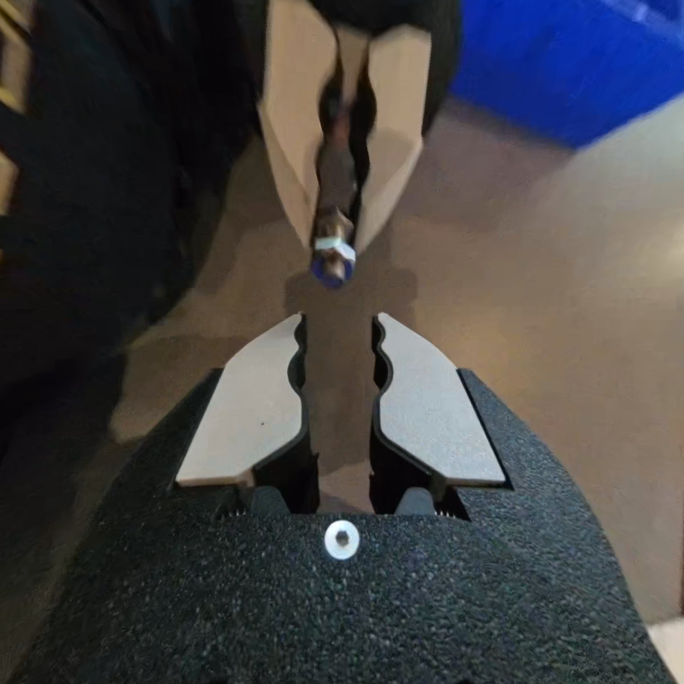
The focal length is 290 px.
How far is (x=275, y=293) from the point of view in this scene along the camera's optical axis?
0.211 metres

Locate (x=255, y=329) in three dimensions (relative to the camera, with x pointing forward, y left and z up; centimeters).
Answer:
(20.5, 6.1, 0.9)

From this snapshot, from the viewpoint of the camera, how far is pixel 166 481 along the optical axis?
0.061 meters

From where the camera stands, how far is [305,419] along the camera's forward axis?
75 mm

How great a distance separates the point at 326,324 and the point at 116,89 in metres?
0.157

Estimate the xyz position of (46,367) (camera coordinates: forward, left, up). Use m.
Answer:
(0.128, 0.131, -0.011)

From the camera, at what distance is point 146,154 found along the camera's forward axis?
13.8cm

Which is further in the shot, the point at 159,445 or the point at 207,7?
the point at 207,7

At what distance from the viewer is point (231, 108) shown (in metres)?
0.218

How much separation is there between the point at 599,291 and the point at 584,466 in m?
0.176

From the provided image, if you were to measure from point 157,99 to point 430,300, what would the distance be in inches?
8.35

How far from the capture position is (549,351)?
273 mm

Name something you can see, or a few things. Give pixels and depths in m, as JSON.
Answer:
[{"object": "nut", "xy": [332, 255], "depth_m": 0.105}]

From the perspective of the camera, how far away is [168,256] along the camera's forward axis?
0.193 meters

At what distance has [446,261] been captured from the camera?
0.825 ft

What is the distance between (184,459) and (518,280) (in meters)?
0.301

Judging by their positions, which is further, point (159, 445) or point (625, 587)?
point (159, 445)

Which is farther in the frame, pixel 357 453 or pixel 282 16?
pixel 357 453
